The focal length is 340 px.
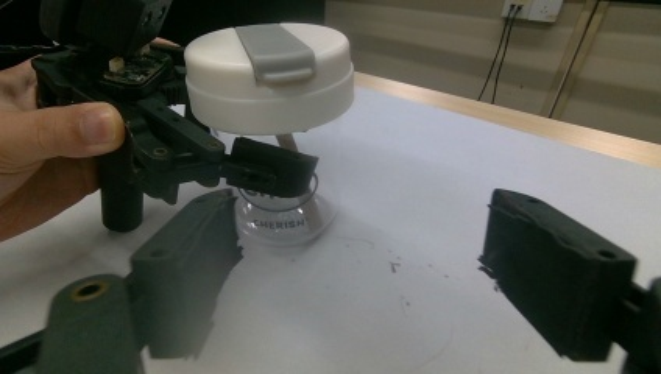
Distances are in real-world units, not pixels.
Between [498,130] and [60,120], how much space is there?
0.336 meters

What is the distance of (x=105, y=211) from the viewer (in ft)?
0.667

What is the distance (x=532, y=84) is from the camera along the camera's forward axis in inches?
49.75

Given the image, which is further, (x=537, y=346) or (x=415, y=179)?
(x=415, y=179)

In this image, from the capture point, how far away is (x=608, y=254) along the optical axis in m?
0.066

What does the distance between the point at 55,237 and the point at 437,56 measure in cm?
144.5

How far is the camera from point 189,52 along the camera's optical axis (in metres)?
0.147

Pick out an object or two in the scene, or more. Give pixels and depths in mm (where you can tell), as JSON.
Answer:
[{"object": "clear cup", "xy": [282, 218]}, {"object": "grey strap", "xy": [276, 52], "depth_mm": 136}]

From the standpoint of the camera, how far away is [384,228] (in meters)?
0.221

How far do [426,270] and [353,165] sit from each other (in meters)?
0.114

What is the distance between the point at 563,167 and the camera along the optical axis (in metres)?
0.278

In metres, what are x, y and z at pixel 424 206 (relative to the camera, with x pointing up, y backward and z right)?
(-0.013, -0.239, 0.068)

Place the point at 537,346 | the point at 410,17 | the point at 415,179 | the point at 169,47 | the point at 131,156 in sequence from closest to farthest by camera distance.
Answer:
the point at 131,156
the point at 537,346
the point at 169,47
the point at 415,179
the point at 410,17

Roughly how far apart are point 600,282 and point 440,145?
0.252 meters

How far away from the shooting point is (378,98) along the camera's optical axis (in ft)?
1.275

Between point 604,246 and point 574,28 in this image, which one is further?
point 574,28

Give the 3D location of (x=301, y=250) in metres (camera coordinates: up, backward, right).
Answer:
(-0.038, -0.206, -0.017)

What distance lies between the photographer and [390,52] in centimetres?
148.6
